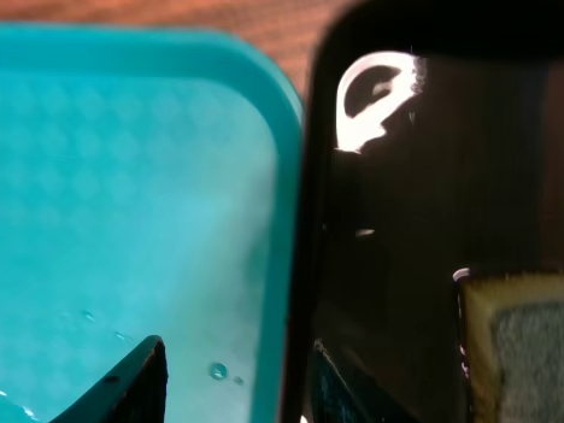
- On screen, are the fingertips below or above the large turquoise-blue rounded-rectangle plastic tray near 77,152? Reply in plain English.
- The fingertips appear below the large turquoise-blue rounded-rectangle plastic tray near 77,152 in the image.
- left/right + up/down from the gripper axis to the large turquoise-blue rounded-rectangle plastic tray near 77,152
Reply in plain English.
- The sideways and vertical offset from the gripper's axis to the large turquoise-blue rounded-rectangle plastic tray near 77,152 is 7.1 centimetres to the left and 2.4 centimetres up.
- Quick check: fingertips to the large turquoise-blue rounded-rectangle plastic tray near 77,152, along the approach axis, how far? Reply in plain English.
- The approach-axis offset between the TCP and the large turquoise-blue rounded-rectangle plastic tray near 77,152 is 9.8 centimetres.
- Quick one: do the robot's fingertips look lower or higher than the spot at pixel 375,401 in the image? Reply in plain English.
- In the image, the robot's fingertips appear higher than the spot at pixel 375,401.
